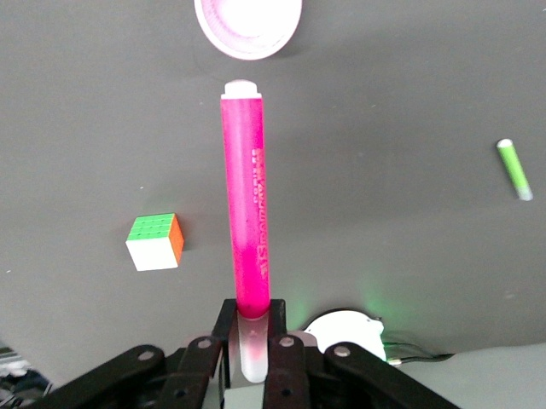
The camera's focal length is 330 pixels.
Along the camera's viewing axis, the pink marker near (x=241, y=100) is 0.12 meters out.
